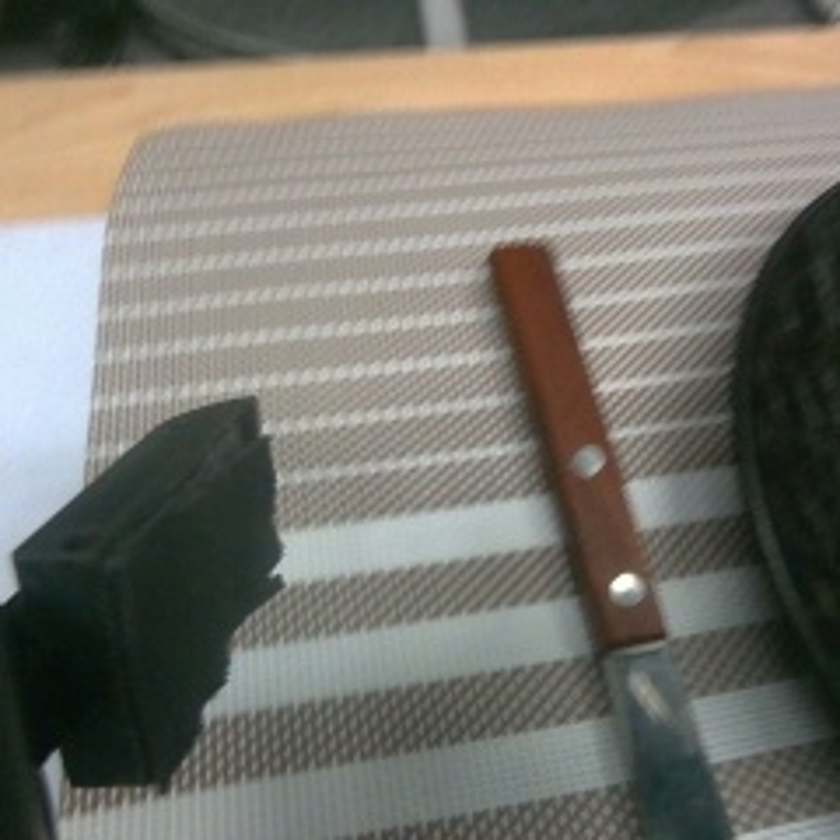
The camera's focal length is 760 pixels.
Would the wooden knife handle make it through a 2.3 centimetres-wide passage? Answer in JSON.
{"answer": true}
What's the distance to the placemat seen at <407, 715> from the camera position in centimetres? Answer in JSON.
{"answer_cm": 13.4}
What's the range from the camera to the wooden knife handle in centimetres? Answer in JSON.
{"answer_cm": 14.2}
